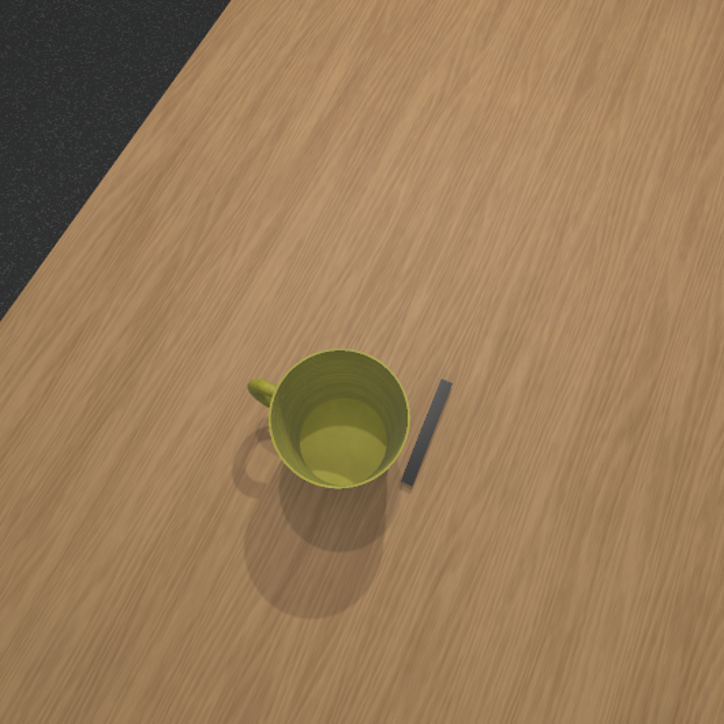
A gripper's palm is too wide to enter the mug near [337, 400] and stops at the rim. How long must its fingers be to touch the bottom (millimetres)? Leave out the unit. 110
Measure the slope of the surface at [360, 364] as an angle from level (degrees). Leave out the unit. 86
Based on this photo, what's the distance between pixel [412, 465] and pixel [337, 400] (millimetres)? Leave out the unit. 87
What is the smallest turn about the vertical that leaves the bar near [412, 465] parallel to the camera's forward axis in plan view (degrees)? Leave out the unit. 22
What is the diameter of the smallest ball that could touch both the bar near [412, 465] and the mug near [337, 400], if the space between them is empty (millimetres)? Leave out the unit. 18
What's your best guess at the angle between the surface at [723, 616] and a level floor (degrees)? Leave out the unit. 0
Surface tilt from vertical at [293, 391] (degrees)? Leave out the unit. 4
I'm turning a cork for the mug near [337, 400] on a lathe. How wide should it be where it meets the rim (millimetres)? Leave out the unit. 94
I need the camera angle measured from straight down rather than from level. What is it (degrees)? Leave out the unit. 17
